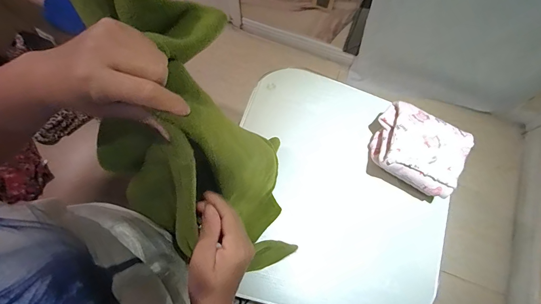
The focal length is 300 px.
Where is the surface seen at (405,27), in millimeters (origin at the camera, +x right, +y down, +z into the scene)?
(516, -474, 1162)

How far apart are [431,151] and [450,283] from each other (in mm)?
962

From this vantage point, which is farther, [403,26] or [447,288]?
[447,288]

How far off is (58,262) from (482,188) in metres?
1.559

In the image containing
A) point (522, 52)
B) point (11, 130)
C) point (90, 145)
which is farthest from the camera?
point (522, 52)

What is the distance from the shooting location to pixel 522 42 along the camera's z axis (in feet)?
3.444

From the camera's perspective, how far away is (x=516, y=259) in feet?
4.092

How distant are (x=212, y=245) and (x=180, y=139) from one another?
119mm

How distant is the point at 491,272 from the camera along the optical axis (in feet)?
4.117

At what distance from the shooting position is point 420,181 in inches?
26.22

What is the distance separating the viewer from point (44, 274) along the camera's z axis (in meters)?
0.202

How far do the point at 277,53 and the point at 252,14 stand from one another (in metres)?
0.221

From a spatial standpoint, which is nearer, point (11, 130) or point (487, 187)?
point (11, 130)

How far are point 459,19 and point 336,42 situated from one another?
49.0 centimetres

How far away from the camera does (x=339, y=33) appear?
53.11 inches

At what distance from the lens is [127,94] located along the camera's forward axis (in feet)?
0.704

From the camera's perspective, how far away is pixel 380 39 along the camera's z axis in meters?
1.259

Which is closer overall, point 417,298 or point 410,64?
point 417,298

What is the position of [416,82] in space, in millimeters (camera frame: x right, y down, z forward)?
(643, -309, 1347)

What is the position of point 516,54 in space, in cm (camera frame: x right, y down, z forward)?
(88.6, -35.1, 109.7)

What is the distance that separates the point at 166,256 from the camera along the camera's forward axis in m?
0.398

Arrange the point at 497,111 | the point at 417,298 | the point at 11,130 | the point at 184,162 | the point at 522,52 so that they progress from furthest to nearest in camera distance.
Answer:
the point at 497,111 → the point at 522,52 → the point at 417,298 → the point at 11,130 → the point at 184,162

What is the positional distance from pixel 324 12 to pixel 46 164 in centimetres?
114.0
